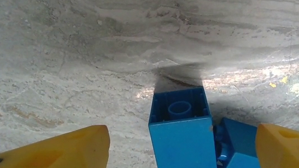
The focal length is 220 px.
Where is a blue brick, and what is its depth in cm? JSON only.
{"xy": [181, 137], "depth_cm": 11.0}
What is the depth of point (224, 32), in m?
0.126
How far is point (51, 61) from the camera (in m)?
0.130
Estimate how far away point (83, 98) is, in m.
0.138
